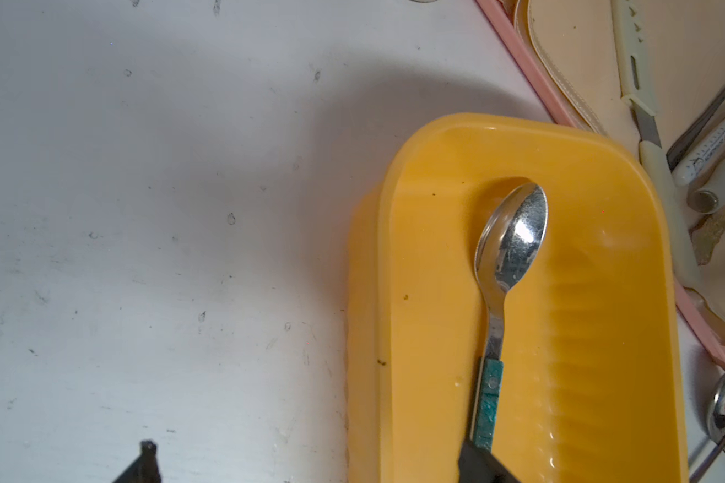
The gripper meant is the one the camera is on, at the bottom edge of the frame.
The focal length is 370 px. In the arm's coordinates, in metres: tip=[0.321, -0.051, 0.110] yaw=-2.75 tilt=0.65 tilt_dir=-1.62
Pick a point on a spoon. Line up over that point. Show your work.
Spoon: at (513, 232)
Spot straight below the gripper: (249, 381)
Offset right in the image: about 0.145 m
Offset up in the image: about 0.074 m
Image right, in the arm's axes = (cos(yaw), sin(yaw)) = (cos(-2.75), sin(-2.75)) = (-0.924, -0.382)
Image up, in the arm's axes = (-sin(yaw), cos(yaw)) = (0.382, -0.924)
Move = offset right * image right + offset up * image up = 0.145 * (-0.924, -0.382) + 0.074 * (0.382, -0.924) = (-0.106, -0.124) m
Goal = tip + move = (0.321, -0.051) + (-0.106, -0.124) = (0.215, -0.175) m
Length of the move = sqrt((-0.106)^2 + (-0.124)^2) = 0.163 m
Lined up to begin with (within 0.02 m)? 0.163 >= 0.02, so no
